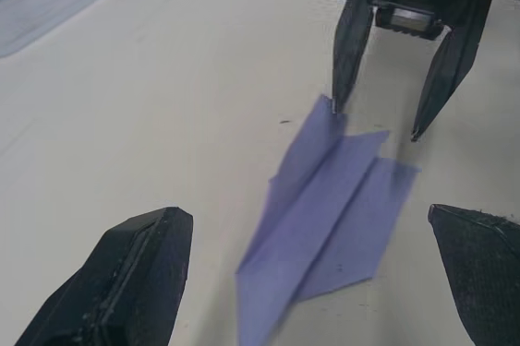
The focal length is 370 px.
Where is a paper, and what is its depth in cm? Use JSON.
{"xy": [336, 198], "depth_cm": 21.2}
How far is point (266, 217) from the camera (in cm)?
21.3
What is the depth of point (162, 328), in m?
0.074
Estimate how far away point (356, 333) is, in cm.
16.3
